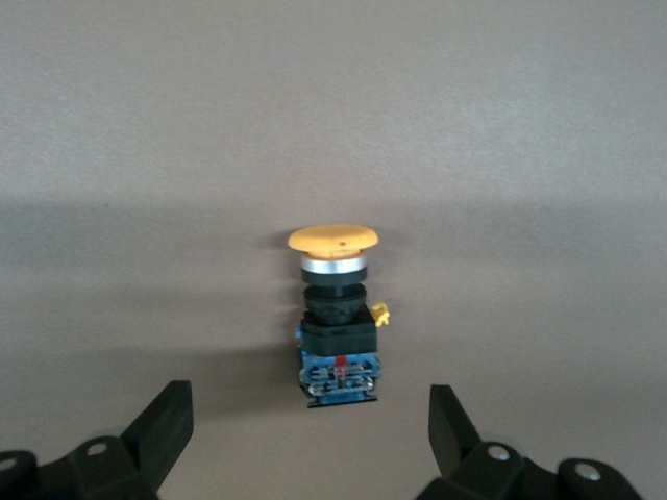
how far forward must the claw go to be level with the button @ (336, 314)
0.9 cm.

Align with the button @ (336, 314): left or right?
Right.

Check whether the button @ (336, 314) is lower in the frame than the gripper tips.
No.

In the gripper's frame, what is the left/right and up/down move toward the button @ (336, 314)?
Right: 1.0 cm / up: 3.6 cm.

